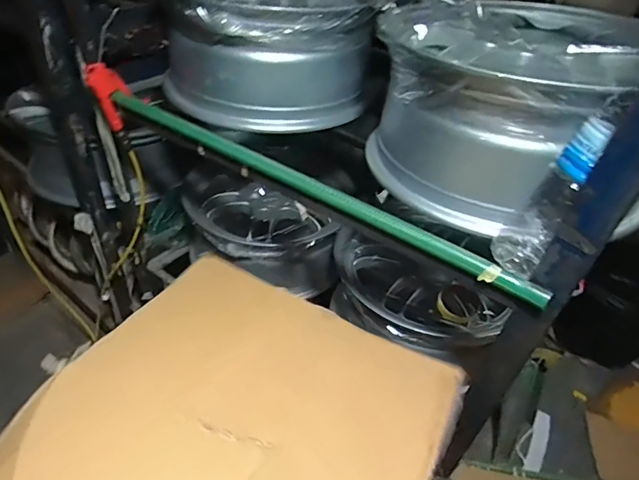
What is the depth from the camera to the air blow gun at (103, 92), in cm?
85.2
